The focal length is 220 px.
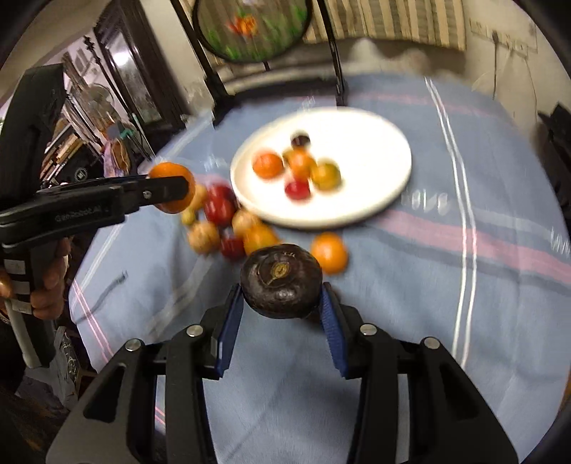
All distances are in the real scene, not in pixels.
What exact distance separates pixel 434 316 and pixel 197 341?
0.194m

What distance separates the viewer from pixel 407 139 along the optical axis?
28.5 centimetres

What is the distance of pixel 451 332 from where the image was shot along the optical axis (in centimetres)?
14.0

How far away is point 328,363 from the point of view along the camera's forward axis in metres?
0.164

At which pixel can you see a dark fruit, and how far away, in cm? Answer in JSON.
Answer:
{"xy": [281, 280], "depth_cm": 10.8}

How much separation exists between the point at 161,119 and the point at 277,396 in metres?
1.826

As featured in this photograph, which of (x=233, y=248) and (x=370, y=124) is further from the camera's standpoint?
(x=370, y=124)

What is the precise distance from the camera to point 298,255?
11.8 centimetres

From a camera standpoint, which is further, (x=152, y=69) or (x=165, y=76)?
(x=165, y=76)

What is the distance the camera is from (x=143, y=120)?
4.685ft

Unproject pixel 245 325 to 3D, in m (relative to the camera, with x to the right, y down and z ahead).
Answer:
(-0.038, 0.094, 0.207)

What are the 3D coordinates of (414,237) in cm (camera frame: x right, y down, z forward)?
(14.2, 0.5, 20.5)

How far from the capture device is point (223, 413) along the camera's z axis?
0.153 m

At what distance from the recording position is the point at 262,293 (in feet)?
0.349

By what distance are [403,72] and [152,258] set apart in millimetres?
1201

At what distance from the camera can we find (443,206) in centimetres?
20.8

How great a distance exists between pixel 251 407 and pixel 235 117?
604 mm

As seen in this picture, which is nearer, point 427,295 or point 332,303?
point 332,303
